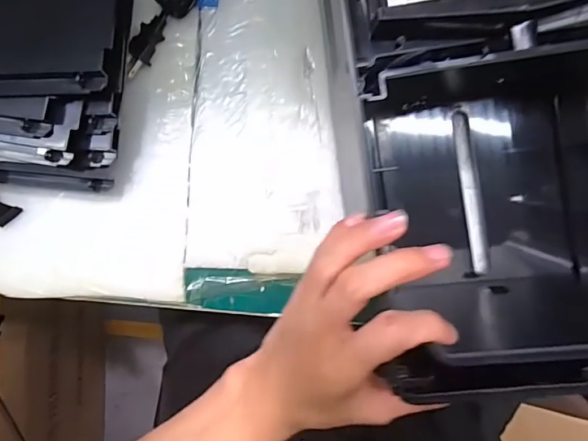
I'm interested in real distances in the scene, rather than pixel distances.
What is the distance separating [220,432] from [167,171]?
7.75 inches

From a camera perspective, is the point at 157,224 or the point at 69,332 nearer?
the point at 157,224

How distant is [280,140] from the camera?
14.02 inches

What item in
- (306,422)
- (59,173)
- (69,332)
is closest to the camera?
(306,422)

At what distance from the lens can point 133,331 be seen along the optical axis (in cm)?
122.7

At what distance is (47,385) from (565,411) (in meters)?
0.876

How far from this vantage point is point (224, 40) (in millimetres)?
348

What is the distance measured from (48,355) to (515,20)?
36.31 inches

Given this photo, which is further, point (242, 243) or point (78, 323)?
point (78, 323)

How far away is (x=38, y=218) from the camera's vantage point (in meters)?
0.363

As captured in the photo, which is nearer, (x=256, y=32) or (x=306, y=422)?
(x=306, y=422)

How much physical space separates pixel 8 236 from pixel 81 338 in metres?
0.716

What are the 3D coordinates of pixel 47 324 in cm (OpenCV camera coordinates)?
(-47.9, 20.0, 82.7)

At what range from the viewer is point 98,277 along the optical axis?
0.373 metres

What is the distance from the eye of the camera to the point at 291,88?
35.5 cm

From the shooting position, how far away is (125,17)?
0.306 metres

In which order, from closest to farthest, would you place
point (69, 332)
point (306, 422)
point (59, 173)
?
point (306, 422), point (59, 173), point (69, 332)

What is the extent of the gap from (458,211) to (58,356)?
0.848 metres

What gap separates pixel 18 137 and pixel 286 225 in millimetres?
218

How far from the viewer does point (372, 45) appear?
10.29 inches

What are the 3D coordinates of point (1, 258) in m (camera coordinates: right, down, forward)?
(-0.260, 0.033, 0.366)

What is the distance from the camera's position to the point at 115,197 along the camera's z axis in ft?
1.185

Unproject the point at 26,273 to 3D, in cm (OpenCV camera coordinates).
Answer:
(-23.6, 4.6, 36.7)
